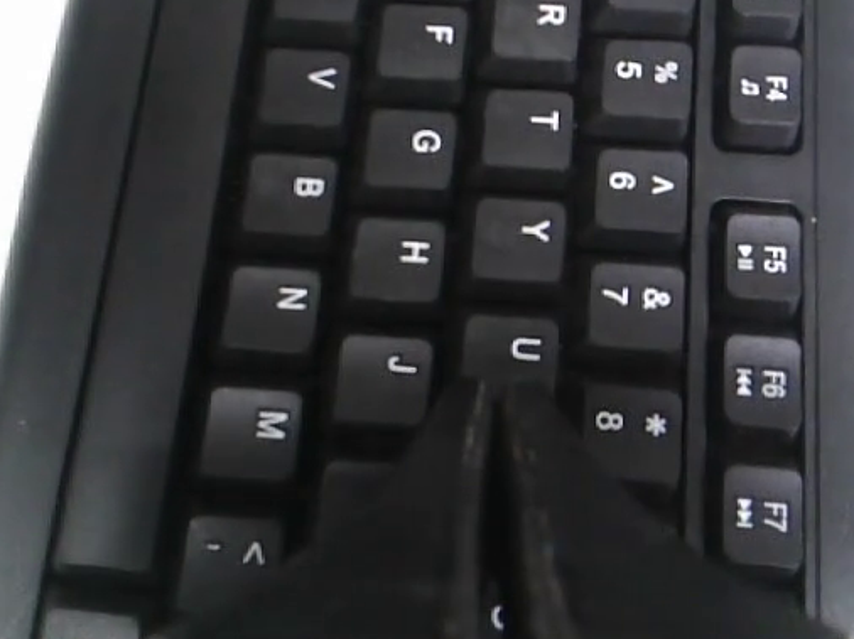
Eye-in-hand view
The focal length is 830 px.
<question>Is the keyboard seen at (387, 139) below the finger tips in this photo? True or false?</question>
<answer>false</answer>
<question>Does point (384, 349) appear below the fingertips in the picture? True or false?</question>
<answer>false</answer>
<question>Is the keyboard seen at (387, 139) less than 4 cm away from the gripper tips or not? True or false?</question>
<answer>false</answer>
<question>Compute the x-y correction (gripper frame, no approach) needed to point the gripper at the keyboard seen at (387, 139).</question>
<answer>1.7 cm to the left, 4.3 cm up</answer>
